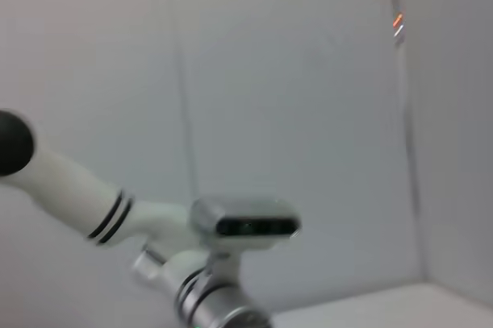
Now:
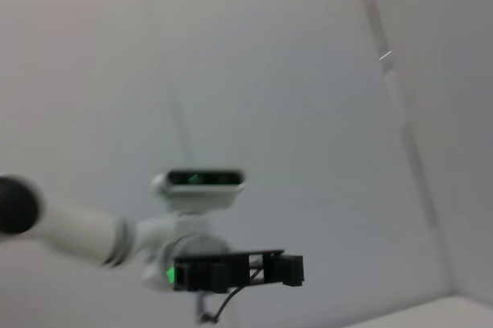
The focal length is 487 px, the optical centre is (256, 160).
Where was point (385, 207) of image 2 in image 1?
[389, 174]
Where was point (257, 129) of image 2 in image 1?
[268, 85]
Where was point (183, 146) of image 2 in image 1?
[192, 97]
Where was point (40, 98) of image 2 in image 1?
[51, 36]
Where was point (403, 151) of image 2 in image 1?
[413, 119]
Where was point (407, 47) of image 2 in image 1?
[429, 11]
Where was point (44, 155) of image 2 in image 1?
[53, 95]
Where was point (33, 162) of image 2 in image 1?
[41, 101]
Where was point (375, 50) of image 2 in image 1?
[395, 13]
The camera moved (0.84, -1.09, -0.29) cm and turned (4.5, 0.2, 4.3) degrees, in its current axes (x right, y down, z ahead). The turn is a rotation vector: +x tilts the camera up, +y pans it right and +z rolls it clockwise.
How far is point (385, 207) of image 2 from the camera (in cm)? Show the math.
Match in image 1: (389, 174)
Lens distortion: small
Corrected for the turn = (389, 174) rotated by (-4.5, -0.2, -4.3) degrees = (390, 202)
Shift in x = 390 - 385 = 5 px, too small to triangulate
Estimated depth ≈ 97.7 cm
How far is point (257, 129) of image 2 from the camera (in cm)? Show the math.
Match in image 1: (268, 85)
Lens distortion: small
Corrected for the turn = (268, 85) rotated by (-4.5, -0.2, -4.3) degrees = (262, 123)
Shift in y = 123 - 129 = -6 px, too small to triangulate
Estimated depth ≈ 93.4 cm
